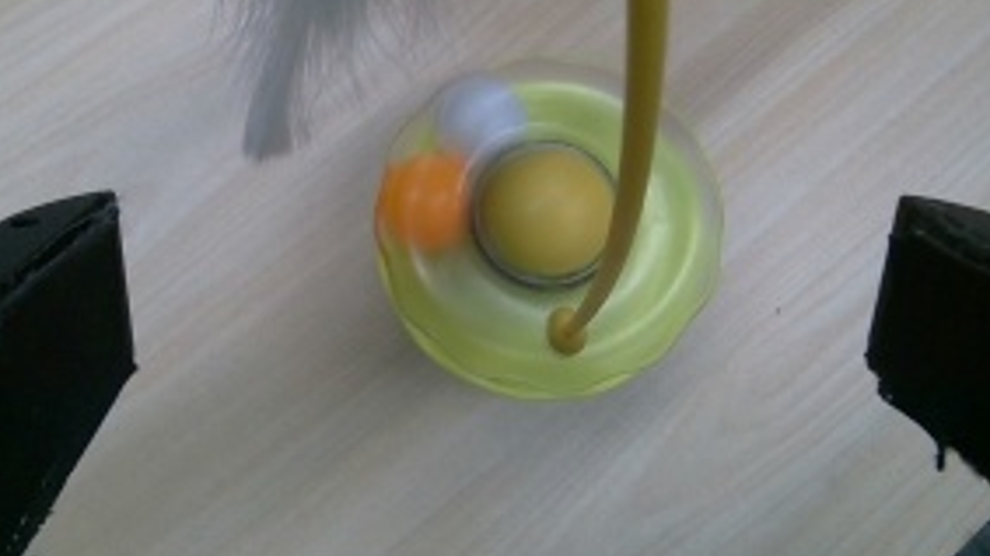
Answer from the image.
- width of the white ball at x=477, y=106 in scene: 2.2 cm.
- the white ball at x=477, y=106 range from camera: 19.1 cm.
